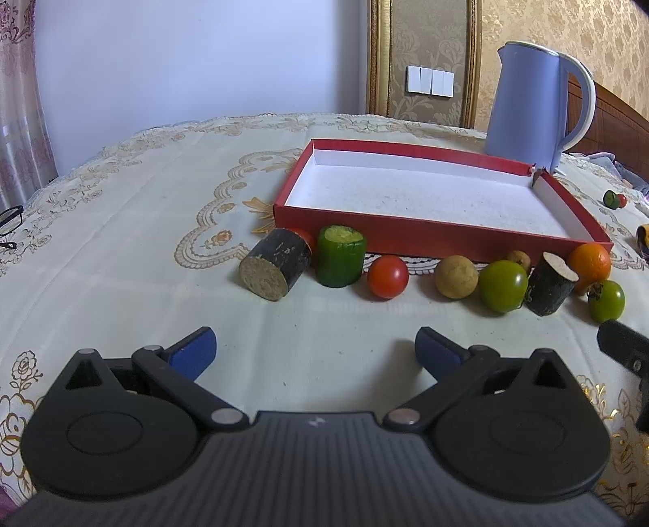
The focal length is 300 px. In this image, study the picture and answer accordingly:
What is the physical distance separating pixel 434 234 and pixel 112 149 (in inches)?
26.69

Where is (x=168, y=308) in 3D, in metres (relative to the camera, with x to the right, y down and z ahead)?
(-0.094, 0.034, 0.175)

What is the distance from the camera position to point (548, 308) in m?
0.161

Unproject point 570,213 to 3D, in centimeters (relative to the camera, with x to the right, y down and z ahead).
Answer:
(29.2, -4.9, 25.4)

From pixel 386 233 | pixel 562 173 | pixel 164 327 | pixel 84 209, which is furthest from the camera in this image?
pixel 562 173

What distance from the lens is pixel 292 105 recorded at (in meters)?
0.907

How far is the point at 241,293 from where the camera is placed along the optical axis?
18.8cm

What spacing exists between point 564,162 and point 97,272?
33.84 inches

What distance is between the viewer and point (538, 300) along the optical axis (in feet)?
0.543

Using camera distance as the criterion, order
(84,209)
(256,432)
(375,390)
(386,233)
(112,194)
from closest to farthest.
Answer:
(256,432)
(375,390)
(386,233)
(84,209)
(112,194)

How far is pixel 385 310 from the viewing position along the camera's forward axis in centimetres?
17.8

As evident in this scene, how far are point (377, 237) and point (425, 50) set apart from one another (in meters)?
0.891

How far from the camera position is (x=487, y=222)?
0.861 ft

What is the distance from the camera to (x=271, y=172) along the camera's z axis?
1.144 ft

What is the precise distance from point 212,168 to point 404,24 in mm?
794

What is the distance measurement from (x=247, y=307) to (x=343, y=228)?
0.271ft

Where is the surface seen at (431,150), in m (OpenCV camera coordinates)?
(0.145, -0.133, 0.344)

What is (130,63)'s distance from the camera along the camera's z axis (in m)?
0.715

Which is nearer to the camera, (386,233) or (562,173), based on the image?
(386,233)

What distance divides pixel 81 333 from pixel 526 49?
649 millimetres

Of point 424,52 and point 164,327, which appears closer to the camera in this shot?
point 164,327

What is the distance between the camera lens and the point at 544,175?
31.0 centimetres

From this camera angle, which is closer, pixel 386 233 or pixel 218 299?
pixel 218 299
